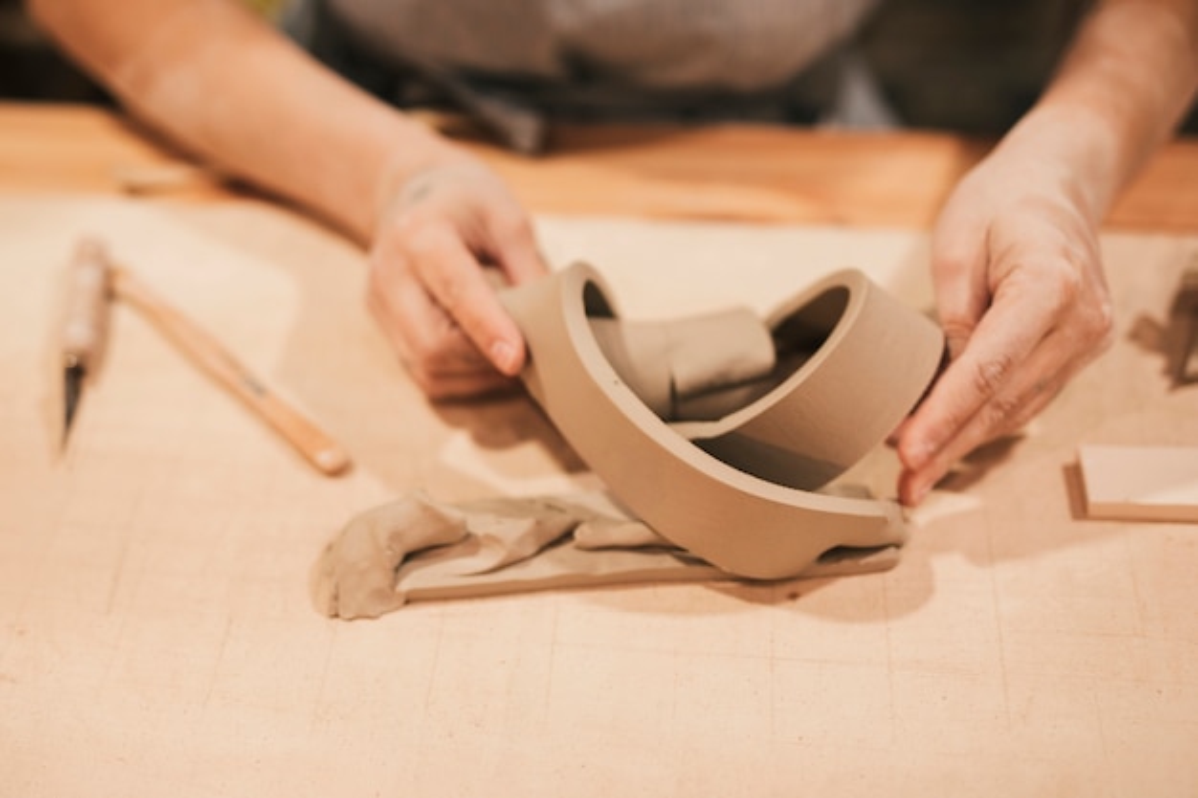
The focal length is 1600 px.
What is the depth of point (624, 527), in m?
0.646
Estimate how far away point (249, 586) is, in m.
0.655
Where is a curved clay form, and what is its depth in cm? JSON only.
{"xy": [754, 441], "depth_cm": 63.0}
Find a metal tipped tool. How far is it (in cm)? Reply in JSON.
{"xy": [83, 324], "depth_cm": 73.9}
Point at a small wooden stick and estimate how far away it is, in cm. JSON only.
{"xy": [234, 376], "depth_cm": 73.0}
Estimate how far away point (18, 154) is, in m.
0.850
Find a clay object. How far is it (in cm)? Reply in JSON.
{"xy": [508, 550], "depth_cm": 64.5}
